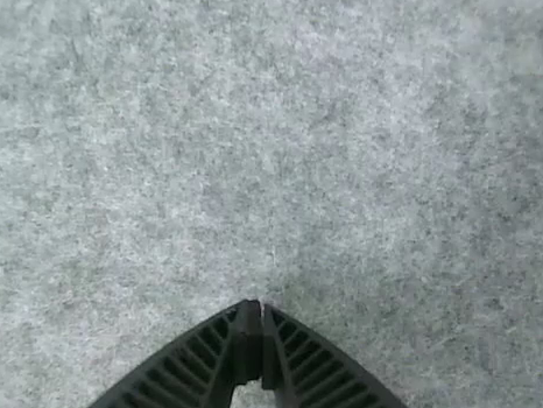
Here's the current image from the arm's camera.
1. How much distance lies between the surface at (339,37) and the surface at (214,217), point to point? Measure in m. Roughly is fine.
Approx. 0.06 m
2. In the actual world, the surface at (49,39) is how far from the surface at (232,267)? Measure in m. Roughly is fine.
Approx. 0.08 m
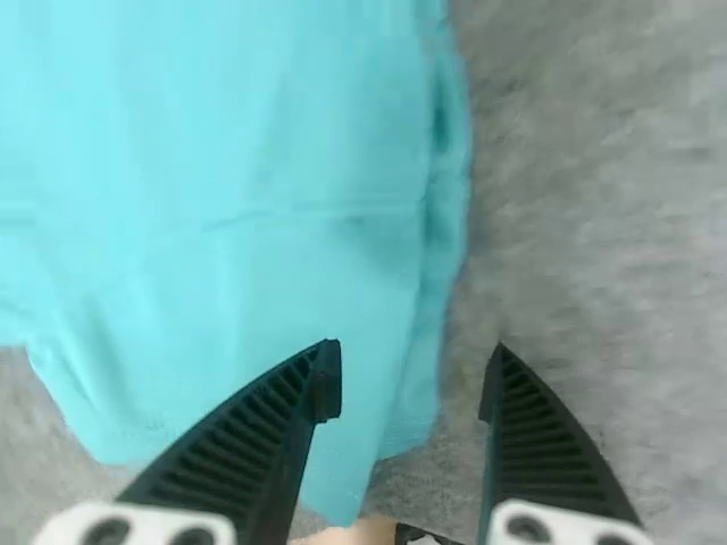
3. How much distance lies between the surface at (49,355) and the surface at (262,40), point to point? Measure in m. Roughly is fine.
Approx. 0.13 m
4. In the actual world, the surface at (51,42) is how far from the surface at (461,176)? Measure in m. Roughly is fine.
Approx. 0.14 m
